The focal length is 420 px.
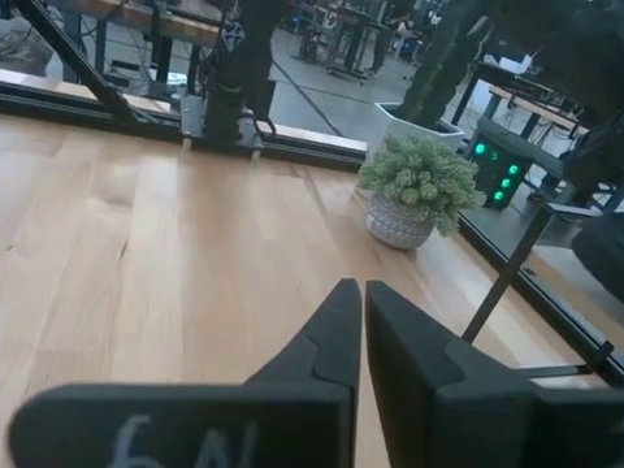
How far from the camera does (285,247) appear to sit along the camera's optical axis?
0.49m

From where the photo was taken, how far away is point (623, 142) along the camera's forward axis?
229 millimetres

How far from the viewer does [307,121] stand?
11.098 ft

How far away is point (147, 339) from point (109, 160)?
1.026 feet

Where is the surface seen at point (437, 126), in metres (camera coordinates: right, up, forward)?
(0.191, 0.163, 0.635)

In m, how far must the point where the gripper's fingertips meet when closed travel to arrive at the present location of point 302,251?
0.38

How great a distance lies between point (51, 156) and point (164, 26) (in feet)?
4.40

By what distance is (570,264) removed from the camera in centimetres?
29.9

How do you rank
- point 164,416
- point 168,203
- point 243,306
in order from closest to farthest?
point 164,416, point 243,306, point 168,203

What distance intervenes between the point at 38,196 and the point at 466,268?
0.52 meters

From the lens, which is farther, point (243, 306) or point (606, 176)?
point (243, 306)

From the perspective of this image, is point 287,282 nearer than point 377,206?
Yes

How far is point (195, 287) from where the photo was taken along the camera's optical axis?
15.26 inches

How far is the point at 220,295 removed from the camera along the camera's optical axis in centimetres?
38.8

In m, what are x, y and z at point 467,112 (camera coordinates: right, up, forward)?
(1.540, 1.205, 4.114)

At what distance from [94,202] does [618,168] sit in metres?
0.47

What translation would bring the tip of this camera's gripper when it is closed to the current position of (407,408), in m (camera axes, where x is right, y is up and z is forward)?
(0.003, -0.010, -0.042)

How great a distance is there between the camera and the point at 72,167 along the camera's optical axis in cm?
50.5

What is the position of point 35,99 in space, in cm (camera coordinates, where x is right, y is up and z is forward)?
(-38.7, 18.9, 59.2)

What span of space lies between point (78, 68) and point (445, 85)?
504mm

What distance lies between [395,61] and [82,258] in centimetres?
511.1

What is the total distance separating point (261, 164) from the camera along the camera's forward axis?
67.6 centimetres

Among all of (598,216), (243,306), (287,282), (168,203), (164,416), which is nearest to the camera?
(164,416)

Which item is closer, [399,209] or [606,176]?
[606,176]

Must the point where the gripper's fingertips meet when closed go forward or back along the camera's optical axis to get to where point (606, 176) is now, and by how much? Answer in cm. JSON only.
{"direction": "forward", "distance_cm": 13.1}

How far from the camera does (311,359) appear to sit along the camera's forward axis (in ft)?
0.21

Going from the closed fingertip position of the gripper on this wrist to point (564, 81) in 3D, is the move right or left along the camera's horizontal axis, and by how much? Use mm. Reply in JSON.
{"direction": "right", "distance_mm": 158}
